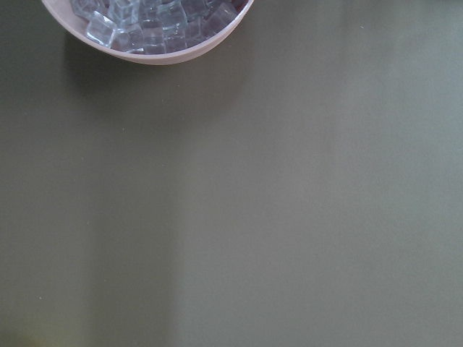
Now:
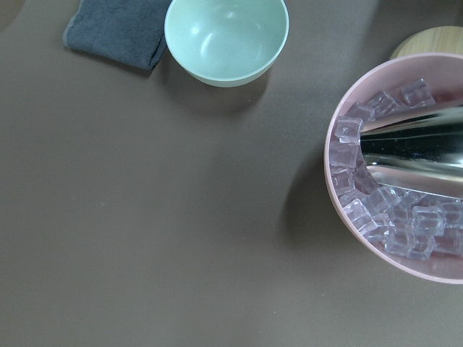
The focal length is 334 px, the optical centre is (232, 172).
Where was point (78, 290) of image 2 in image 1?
out of view
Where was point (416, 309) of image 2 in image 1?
[211, 115]
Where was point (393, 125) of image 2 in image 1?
out of view
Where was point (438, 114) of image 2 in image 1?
out of view
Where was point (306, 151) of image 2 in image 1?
out of view
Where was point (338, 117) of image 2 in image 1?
out of view
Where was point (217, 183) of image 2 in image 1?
out of view
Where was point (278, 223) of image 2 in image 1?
[61, 74]
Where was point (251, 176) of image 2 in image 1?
[21, 35]
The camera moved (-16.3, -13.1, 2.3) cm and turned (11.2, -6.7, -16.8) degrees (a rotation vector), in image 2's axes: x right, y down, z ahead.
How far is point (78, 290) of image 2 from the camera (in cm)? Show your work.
In image 1: out of view, so can't triangulate
Depth by eye ~ 36.9 cm
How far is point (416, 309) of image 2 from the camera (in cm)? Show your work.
In image 1: (211, 115)
Lens distortion: small
Corrected for the turn = (211, 115) rotated by (-11.2, 6.7, 16.8) degrees = (257, 182)
Parallax in x = 257 - 416 = -159 px
Pixels from centre = 257 - 232 = 25 px
Depth = (focal length * move right - pixels from centre * move ahead) / parallax = (334 * (-16.3) - 25 * 2.3) / (-159) = (-5444.2 - 57.5) / (-159) = -5501.7 / (-159) = 34.6 cm
